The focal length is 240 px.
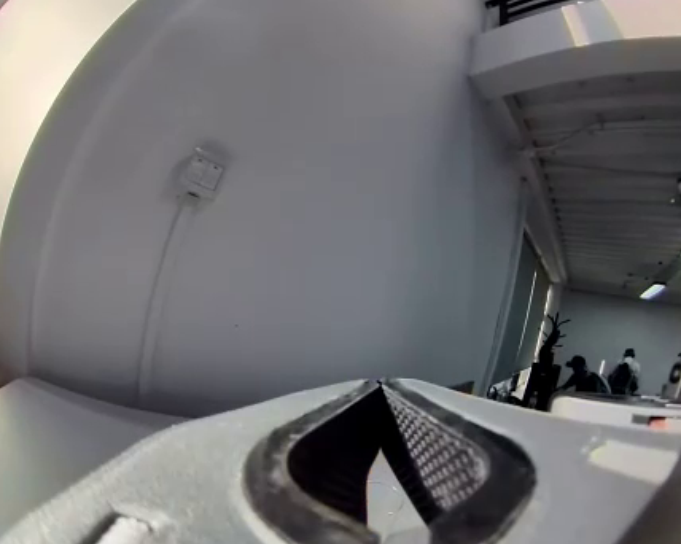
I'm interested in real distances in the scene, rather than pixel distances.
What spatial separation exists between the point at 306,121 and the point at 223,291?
0.474m

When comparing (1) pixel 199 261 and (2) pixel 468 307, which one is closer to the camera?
(1) pixel 199 261

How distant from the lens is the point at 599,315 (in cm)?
311.0

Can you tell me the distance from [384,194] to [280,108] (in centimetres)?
39.9

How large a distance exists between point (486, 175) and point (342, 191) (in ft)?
3.309

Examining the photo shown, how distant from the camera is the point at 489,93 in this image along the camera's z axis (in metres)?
0.988

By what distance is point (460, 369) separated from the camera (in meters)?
1.238

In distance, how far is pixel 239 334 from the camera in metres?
0.564

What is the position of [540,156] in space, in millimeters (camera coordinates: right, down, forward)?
(1657, -1000, 1486)

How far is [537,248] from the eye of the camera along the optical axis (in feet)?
8.409

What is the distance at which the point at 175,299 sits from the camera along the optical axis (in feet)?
1.577

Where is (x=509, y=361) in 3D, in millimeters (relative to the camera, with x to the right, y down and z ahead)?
(2137, 1190, 2510)

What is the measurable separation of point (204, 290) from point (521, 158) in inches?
79.67

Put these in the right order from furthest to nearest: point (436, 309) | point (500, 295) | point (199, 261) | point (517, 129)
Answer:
point (500, 295)
point (517, 129)
point (436, 309)
point (199, 261)

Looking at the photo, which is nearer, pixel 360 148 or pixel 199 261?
pixel 199 261

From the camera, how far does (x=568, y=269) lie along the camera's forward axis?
338.3 cm

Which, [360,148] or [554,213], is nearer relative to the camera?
[360,148]

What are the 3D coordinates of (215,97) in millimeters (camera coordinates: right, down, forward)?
(-296, -387, 455)

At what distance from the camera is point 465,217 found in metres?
1.059

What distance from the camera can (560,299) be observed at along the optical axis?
3744 mm

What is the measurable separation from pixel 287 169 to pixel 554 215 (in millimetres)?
3010

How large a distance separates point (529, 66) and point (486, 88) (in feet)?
0.900

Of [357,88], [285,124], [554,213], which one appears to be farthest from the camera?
[554,213]
